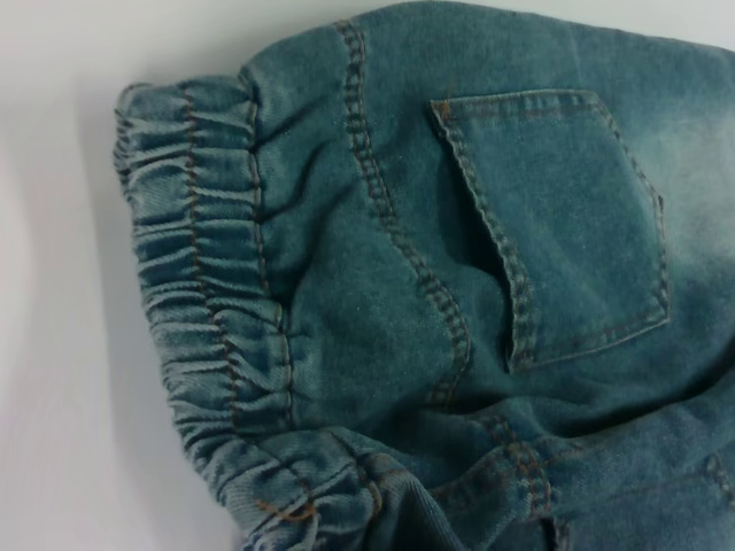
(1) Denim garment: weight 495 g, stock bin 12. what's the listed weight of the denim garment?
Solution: The denim garment's listed weight is 495 g.
(2) The elastic waist @ column 196, row 264 is how far from the camera? No need to be exact. Spell it out.
Solution: twenty-one centimetres
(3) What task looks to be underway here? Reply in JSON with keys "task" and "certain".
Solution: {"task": "possibly handling or folding a garment, though no action is visible", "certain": false}
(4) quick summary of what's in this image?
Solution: A pair of blue denim bottoms with a gathered waistband and stitched pockets is lying rumpled on a plain white surface.
